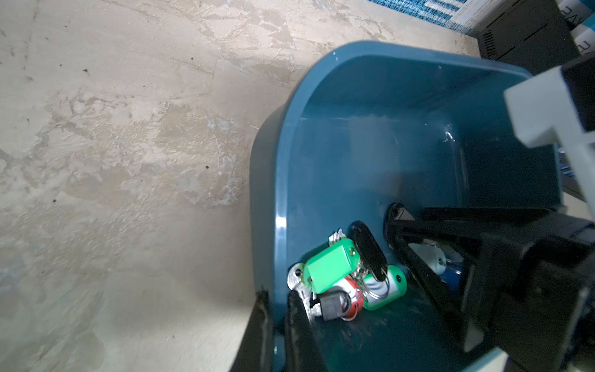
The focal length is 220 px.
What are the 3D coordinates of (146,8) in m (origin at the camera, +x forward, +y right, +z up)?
(0.186, -0.138, 0.153)

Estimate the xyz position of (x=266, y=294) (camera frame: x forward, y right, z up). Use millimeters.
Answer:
(89, -13, -40)

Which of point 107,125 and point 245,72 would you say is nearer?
point 107,125

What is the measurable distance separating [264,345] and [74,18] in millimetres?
259

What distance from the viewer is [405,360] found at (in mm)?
144

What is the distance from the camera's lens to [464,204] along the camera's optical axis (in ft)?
0.783

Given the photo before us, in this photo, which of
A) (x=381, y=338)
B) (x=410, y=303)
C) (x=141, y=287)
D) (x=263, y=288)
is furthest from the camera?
(x=410, y=303)

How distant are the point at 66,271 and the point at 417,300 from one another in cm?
24.1

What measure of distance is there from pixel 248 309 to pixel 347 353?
67 mm

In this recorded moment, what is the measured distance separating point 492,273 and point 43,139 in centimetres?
27.7

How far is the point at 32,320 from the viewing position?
0.109m

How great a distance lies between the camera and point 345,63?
0.331 feet

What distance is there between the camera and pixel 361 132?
7.36 inches

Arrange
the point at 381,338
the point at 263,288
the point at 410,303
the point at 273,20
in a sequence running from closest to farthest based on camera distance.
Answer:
the point at 263,288
the point at 381,338
the point at 410,303
the point at 273,20

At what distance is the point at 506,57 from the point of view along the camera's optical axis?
34.7cm

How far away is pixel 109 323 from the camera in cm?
12.1

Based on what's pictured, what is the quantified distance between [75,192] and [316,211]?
0.159 m

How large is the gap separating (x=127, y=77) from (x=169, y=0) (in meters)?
0.095

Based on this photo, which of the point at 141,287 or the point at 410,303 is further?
the point at 410,303

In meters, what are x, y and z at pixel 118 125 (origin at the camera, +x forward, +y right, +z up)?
(0.150, -0.131, 0.041)

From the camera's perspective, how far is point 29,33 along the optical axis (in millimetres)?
145

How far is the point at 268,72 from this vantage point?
0.705ft

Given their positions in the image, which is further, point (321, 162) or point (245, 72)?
point (245, 72)
